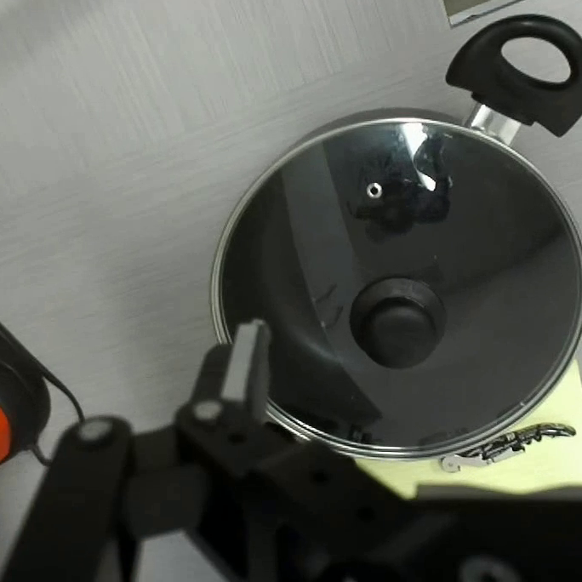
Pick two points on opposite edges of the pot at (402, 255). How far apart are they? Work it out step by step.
Actual span ≈ 23.5 cm
Edges: (355, 115), (533, 406)
Span in pixels = √((533 - 355)² + (406 - 115)²) = 341 px
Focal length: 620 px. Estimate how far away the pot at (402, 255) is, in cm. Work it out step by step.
Depth = focal length × actual span / span in pixels = 620 × 23.5 / 341 = 42.7 cm
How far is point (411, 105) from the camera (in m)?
0.480
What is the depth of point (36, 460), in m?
0.650
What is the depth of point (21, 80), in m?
0.502
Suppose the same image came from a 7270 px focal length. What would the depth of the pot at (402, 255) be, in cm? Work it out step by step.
Depth = focal length × actual span / span in pixels = 7270 × 23.5 / 341 = 501.0 cm
